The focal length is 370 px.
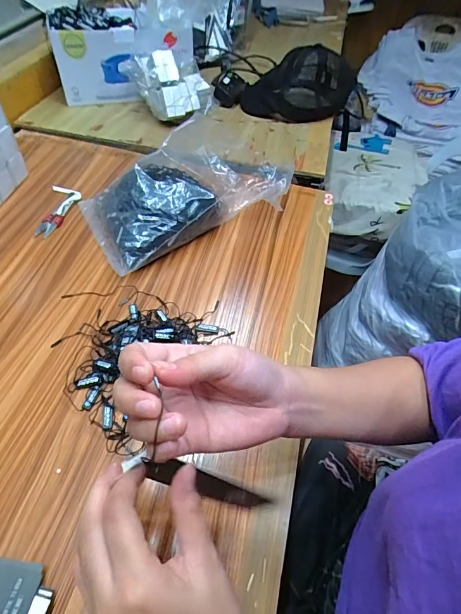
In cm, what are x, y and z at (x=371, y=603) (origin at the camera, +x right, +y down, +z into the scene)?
(11.2, 23.6, 29.6)

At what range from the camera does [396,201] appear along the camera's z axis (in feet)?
3.329

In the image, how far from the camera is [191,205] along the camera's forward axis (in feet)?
1.719

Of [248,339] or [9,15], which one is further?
[9,15]

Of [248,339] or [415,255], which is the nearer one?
[248,339]

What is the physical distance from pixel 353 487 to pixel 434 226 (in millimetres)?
564

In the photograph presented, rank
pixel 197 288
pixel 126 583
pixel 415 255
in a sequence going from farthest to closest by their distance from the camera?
pixel 415 255 → pixel 197 288 → pixel 126 583

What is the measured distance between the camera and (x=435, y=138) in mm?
1597

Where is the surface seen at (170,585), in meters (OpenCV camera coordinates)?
(-0.030, 0.140, 0.187)

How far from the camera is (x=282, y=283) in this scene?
52.6cm

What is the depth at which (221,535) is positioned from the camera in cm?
32.9

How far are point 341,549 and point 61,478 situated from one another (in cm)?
30.3

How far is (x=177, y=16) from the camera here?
0.754 m

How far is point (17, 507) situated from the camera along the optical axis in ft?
1.093

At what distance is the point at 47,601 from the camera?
289mm

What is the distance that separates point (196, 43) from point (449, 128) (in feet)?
4.198

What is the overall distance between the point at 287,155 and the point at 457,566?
0.682 m

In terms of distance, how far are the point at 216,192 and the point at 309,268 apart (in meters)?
0.180

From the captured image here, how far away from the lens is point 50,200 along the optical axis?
60.2 centimetres

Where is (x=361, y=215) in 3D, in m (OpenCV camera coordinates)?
(0.364, -0.255, 1.037)

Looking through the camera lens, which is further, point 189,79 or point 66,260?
point 189,79

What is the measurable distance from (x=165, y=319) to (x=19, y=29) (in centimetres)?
79.7

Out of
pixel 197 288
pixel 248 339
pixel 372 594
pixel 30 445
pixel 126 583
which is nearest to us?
pixel 126 583
